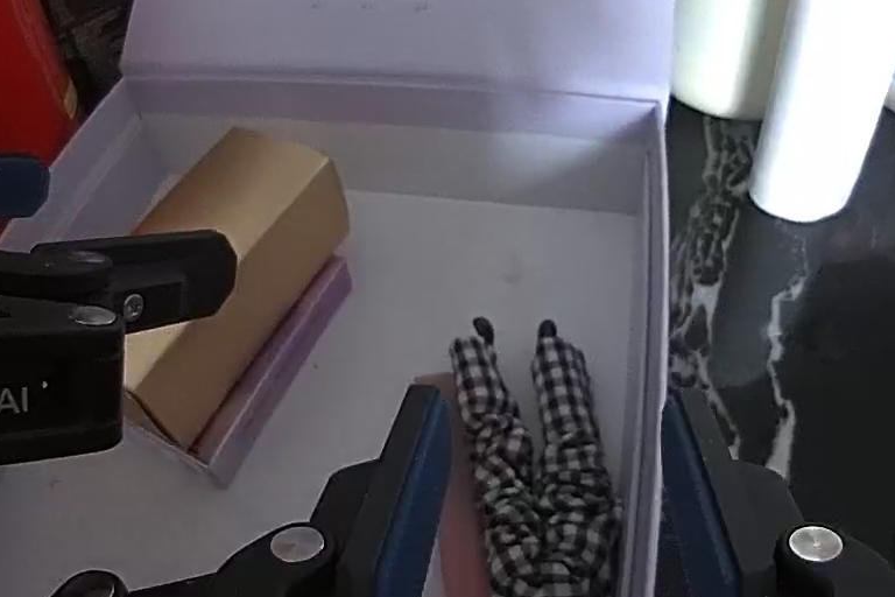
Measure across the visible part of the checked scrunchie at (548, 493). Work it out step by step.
Real size ~ 3.6 cm
Edge pixels: (474, 484), (604, 461)
Size in pixels = sqrt((604 - 474)**2 + (484 - 461)**2) = 132 px
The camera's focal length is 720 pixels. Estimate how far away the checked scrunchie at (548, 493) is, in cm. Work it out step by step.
Depth = focal length * real size / size in pixels = 720 * 3.6 / 132 = 19.6 cm
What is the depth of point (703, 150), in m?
0.317
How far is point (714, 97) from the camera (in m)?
0.315
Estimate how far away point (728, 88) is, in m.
0.308
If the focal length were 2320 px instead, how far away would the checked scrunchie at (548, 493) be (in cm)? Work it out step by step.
Depth = focal length * real size / size in pixels = 2320 * 3.6 / 132 = 63.3 cm
